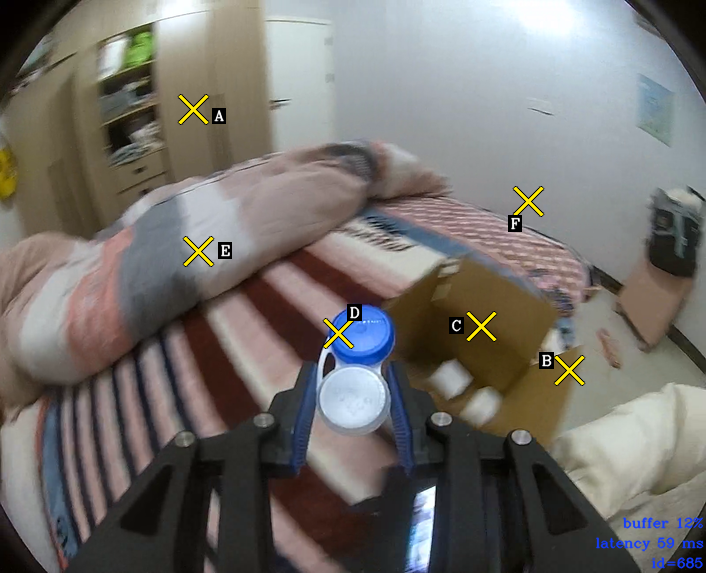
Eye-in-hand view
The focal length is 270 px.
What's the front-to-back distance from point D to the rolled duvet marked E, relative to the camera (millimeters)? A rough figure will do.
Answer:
346
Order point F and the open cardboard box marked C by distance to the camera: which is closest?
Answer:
open cardboard box marked C
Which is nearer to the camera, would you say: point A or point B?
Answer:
point B
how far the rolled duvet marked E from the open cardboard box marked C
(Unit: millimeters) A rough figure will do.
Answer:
521
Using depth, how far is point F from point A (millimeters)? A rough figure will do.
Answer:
2464
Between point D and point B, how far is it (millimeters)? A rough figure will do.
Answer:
235
